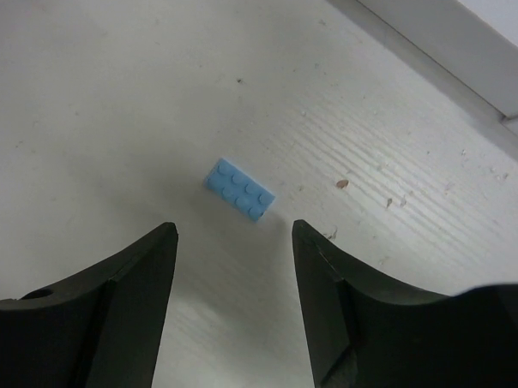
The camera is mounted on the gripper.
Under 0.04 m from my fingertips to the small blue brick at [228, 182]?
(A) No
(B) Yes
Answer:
B
